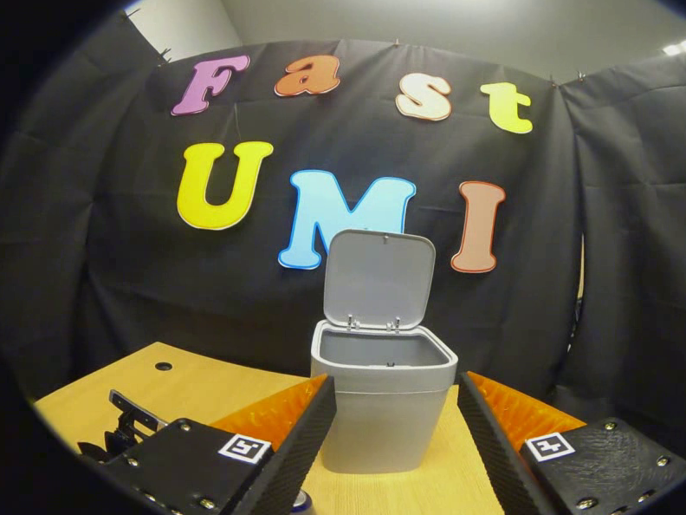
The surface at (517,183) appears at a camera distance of 69.8 cm.
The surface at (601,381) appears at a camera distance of 44.2 cm.
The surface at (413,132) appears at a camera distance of 72.2 cm.
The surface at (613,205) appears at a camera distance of 48.1 cm.
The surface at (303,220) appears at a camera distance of 72.6 cm.
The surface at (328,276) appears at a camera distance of 48.2 cm.
